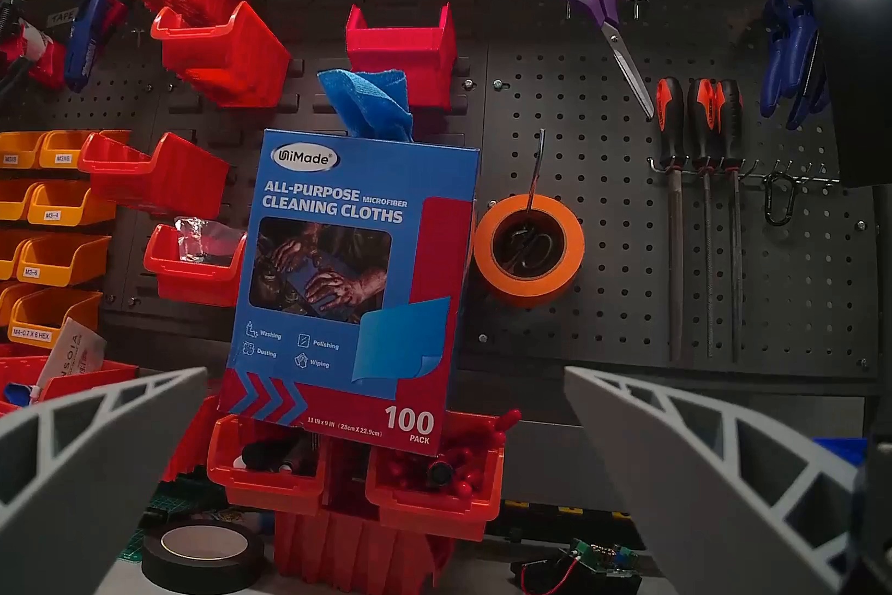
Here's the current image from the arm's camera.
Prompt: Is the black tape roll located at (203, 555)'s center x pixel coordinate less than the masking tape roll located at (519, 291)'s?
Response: yes

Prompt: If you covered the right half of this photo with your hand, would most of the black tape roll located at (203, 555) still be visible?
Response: yes

